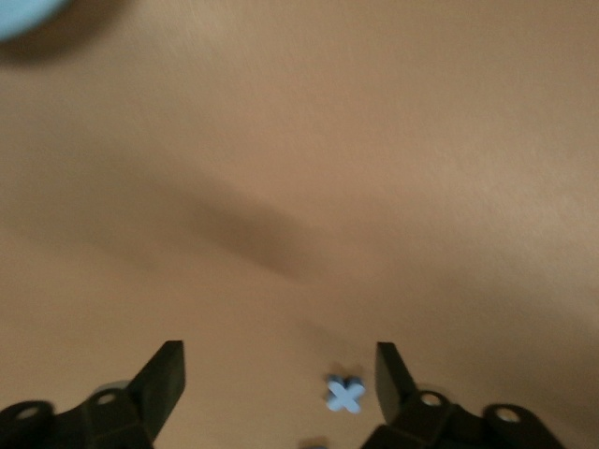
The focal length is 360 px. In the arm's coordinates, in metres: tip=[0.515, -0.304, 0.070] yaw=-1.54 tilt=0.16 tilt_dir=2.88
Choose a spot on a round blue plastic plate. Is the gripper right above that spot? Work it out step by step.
Round blue plastic plate: pixel (21, 16)
Where the gripper would land: (291, 294)
Offset right in the picture ~ -0.126 m
Offset up in the picture ~ 0.162 m
Picture right, in the arm's axes = (cos(yaw), sin(yaw)) = (cos(-1.54), sin(-1.54)) = (0.031, -1.000)
Picture up, in the arm's axes = (-sin(yaw), cos(yaw)) = (1.000, 0.031)
Move = offset right * picture right + offset up * picture up = -0.126 * (0.031, -1.000) + 0.162 * (1.000, 0.031) = (0.158, 0.131) m
New position = tip + move = (0.515, -0.304) + (0.158, 0.131) = (0.673, -0.173) m
Distance to move = sqrt(0.158**2 + 0.131**2) = 0.205 m
Lined up (within 0.02 m)? 0.205 >= 0.02, so no
